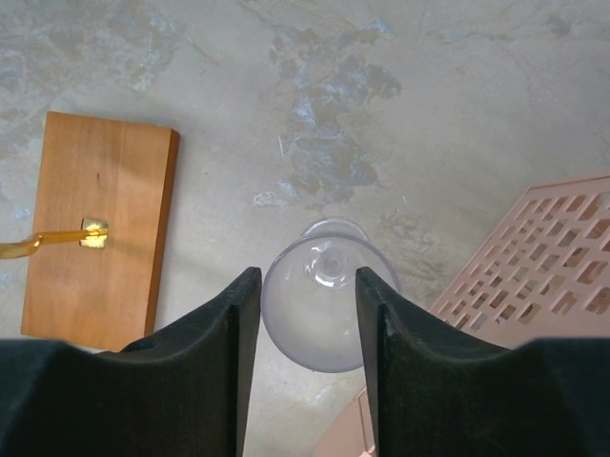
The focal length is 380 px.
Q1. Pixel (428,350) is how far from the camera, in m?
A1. That's 0.067 metres.

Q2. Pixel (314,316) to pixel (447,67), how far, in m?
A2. roughly 0.288 metres

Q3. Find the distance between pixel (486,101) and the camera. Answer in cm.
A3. About 33.6 centimetres.

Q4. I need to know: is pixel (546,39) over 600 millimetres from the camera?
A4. no

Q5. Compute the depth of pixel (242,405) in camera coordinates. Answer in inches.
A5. It's about 3.8 inches away.

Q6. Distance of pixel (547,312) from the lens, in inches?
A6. It's roughly 7.8 inches from the lens.

